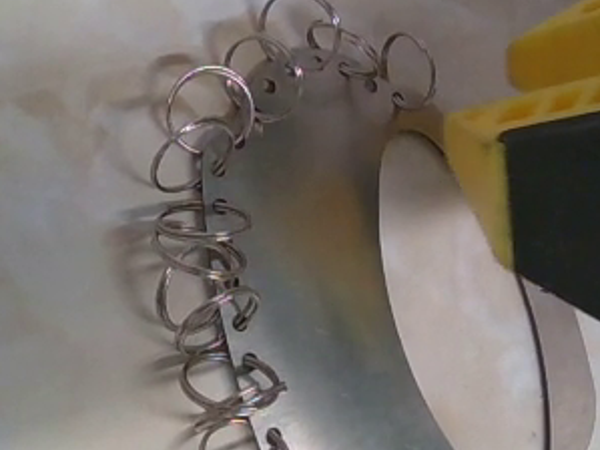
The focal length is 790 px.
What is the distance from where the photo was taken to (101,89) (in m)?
0.191

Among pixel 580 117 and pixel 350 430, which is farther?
pixel 350 430

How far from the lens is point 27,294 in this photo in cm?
17.5

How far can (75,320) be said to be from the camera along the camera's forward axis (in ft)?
0.587

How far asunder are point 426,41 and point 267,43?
0.189 ft

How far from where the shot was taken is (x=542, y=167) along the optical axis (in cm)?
16.3

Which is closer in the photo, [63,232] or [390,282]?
[63,232]

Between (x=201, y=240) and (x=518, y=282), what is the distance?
0.347 ft

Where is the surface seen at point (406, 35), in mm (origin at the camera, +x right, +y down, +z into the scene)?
(33, -59, 243)

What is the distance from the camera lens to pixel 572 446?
0.806 feet

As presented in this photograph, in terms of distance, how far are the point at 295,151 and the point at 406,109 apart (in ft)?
0.140

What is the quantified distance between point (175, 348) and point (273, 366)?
1.03 inches

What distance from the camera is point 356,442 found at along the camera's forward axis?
0.683ft

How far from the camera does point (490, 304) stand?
24.0 centimetres

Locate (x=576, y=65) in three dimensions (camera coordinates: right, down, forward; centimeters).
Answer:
(7.8, -4.5, 21.9)

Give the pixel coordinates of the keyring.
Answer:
(332, 378)

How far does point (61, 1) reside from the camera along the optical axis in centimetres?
19.0

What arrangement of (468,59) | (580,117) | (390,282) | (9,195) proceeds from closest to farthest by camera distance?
1. (580,117)
2. (9,195)
3. (390,282)
4. (468,59)
